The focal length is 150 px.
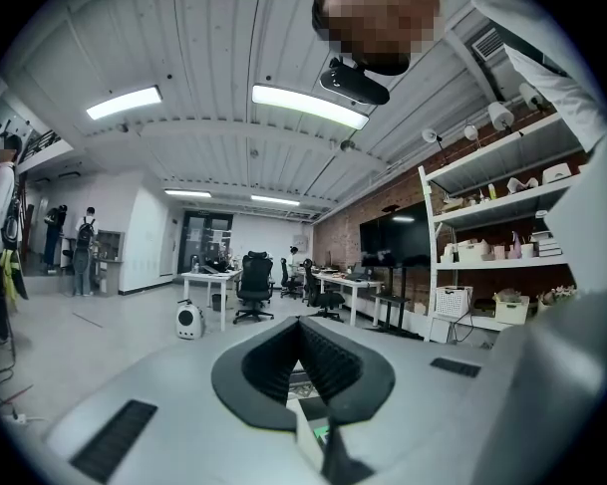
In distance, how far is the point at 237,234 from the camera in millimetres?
4661

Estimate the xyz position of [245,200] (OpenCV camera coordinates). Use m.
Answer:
(-1.719, -1.261, 4.193)

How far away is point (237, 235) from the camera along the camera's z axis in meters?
4.656

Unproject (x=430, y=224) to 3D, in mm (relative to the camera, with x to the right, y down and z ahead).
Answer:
(1166, -166, 1155)

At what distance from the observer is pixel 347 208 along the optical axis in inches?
145.66

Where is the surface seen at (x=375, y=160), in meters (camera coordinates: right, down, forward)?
(1.288, -1.454, 2.354)

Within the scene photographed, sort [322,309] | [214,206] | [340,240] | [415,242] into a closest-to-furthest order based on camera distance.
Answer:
1. [415,242]
2. [322,309]
3. [340,240]
4. [214,206]

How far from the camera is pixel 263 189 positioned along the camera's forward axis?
3.727 meters

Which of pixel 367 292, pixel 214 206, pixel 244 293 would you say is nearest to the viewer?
pixel 244 293

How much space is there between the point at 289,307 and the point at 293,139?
3.235m

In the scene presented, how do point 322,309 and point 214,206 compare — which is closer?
point 322,309

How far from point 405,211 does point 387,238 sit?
1.401 ft

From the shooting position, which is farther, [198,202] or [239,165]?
[198,202]

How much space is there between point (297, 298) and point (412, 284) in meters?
3.063

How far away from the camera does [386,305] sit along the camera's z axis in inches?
84.26

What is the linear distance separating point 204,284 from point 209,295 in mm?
2344

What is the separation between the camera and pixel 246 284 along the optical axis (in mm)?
2442

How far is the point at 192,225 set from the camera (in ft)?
14.306

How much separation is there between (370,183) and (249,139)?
234.2 centimetres

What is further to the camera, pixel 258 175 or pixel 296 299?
pixel 296 299

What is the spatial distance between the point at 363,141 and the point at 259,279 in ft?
9.457

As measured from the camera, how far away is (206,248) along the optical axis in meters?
4.434

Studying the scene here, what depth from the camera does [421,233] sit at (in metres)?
1.440
